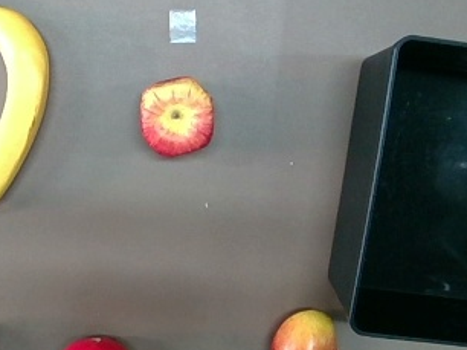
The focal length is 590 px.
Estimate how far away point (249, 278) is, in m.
0.571
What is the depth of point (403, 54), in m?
0.512
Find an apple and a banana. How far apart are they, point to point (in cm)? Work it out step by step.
Apple: pixel (176, 106), depth ≈ 49.5 cm
Banana: pixel (19, 42), depth ≈ 51.6 cm
Difference in the image plane ≈ 14.9 cm
Depth difference = 51.6 - 49.5 = 2.1 cm
Straight-line distance = √(difference in the image plane² + depth difference²) = √(14.9² + 2.1²) = 15.0 cm
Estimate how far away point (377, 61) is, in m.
0.492
